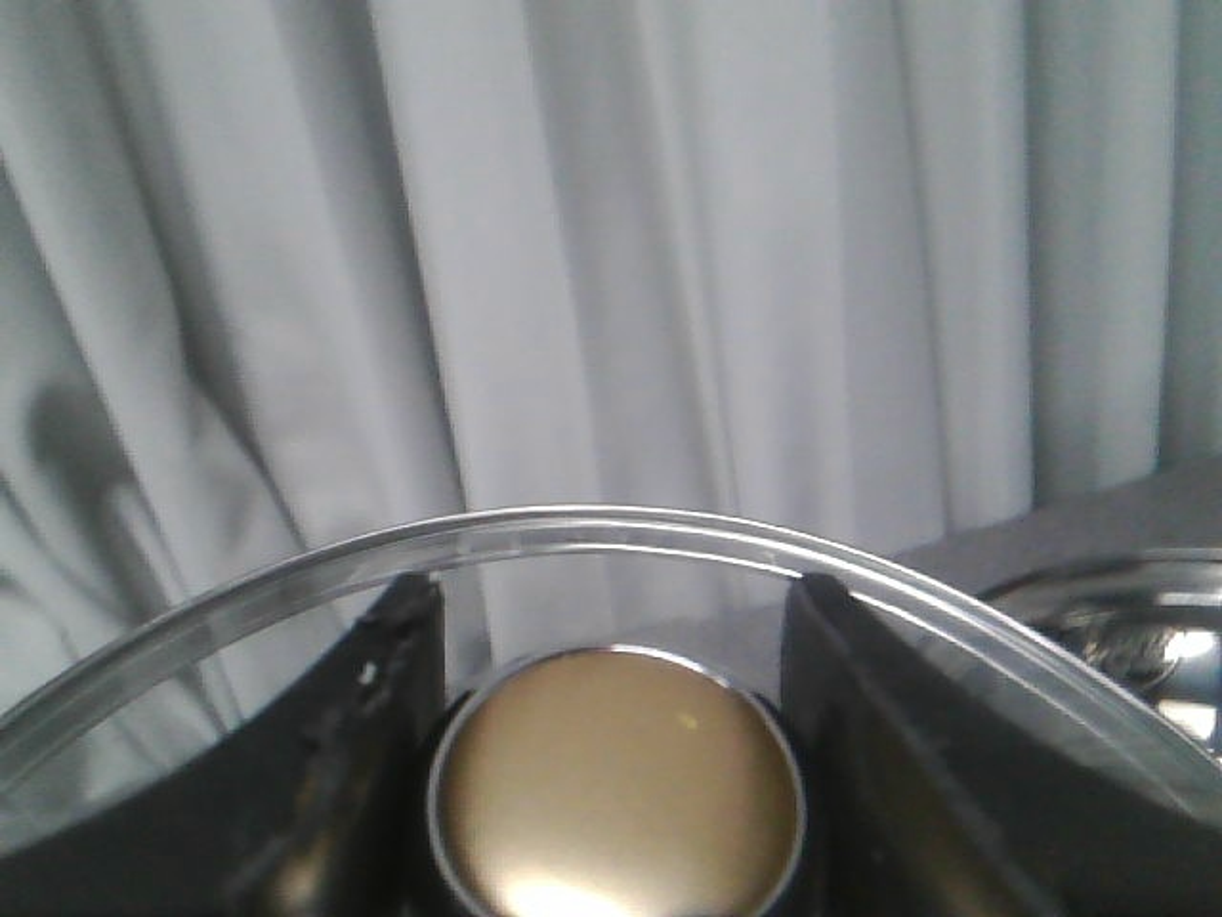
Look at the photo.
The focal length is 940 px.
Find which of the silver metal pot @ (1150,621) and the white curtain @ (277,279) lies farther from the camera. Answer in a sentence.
That would be the white curtain.
